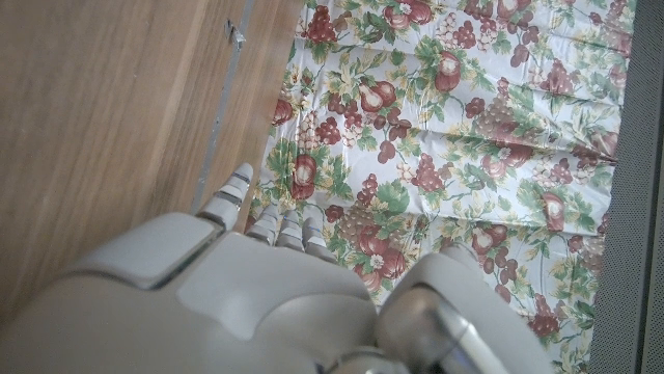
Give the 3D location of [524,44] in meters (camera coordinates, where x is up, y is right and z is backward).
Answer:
(0.351, 0.485, -0.585)

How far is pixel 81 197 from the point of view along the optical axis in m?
0.122

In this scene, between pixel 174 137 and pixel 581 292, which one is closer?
pixel 174 137

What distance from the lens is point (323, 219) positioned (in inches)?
21.40

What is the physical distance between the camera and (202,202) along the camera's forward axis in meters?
0.266

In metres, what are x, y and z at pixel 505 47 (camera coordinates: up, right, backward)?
(0.342, 0.436, -0.582)

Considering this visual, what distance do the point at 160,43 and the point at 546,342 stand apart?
0.865 meters

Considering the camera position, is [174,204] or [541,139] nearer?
[174,204]

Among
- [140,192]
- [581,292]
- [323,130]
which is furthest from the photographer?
[581,292]

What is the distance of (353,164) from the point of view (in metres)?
0.528

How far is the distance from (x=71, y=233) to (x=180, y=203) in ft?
0.324

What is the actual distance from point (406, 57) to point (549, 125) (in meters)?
0.384

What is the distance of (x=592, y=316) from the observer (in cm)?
58.2

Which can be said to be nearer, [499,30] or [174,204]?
[174,204]

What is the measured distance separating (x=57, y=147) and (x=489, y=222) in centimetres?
66.7

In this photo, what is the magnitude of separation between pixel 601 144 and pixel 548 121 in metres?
0.165

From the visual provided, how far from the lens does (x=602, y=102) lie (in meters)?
0.600

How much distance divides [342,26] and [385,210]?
410mm

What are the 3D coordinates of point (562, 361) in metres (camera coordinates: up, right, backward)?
(-0.377, 0.564, -0.567)

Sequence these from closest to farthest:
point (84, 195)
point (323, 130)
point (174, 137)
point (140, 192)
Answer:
point (84, 195), point (140, 192), point (174, 137), point (323, 130)

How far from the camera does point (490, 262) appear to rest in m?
0.570

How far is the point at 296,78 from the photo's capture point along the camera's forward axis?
55.0cm

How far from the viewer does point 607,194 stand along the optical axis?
0.594 metres
